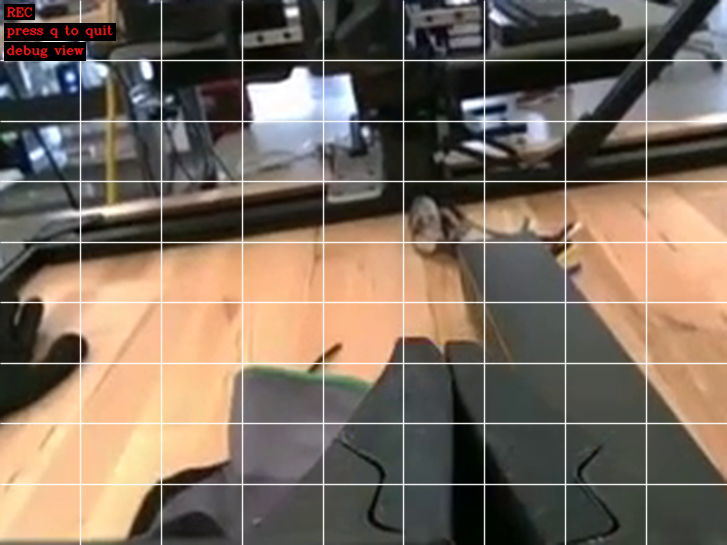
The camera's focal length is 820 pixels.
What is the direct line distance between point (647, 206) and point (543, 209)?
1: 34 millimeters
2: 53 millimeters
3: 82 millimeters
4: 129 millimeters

3

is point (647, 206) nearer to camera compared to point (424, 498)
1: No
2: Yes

1

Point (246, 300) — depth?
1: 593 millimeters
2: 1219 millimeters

1

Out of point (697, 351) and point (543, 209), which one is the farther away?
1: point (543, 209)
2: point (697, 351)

1

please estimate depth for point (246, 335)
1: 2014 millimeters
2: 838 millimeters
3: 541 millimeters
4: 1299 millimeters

3

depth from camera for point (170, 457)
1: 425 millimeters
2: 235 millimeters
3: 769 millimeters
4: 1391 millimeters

1

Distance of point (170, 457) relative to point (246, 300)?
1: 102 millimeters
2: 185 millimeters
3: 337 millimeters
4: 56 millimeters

2

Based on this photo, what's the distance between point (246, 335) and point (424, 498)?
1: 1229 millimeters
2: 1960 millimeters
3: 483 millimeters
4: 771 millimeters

3

